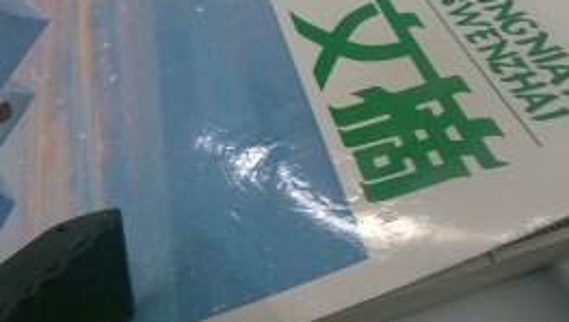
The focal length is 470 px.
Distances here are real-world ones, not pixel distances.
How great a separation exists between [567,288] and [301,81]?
0.244ft

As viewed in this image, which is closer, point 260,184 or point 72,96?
point 260,184

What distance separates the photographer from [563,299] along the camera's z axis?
88mm

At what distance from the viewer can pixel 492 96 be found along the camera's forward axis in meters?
0.12

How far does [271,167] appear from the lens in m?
0.10

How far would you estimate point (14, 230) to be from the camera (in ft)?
0.35

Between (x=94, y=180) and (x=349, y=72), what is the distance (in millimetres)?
65

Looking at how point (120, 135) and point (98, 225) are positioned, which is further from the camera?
point (120, 135)

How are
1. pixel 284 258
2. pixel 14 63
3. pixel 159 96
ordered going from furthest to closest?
pixel 14 63, pixel 159 96, pixel 284 258

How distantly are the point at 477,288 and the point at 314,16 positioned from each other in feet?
0.28

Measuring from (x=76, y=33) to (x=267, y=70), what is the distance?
0.07 m

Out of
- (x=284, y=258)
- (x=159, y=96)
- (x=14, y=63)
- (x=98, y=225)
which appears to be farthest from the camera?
(x=14, y=63)

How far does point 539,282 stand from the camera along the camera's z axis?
0.287 ft

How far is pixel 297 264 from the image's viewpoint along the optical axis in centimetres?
10.2

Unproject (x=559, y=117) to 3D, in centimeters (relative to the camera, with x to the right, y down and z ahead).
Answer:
(6.5, -1.0, 10.8)

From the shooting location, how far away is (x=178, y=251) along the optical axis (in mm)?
95

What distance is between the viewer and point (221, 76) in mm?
127

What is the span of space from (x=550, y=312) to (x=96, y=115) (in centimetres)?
11.9

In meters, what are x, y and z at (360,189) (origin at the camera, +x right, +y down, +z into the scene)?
(0.015, 0.006, 0.093)

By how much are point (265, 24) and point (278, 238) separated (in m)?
0.07

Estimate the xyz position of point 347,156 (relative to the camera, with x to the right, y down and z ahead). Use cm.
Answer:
(1.3, -0.1, 9.8)

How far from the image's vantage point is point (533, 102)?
11.2cm

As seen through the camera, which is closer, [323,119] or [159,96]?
[323,119]
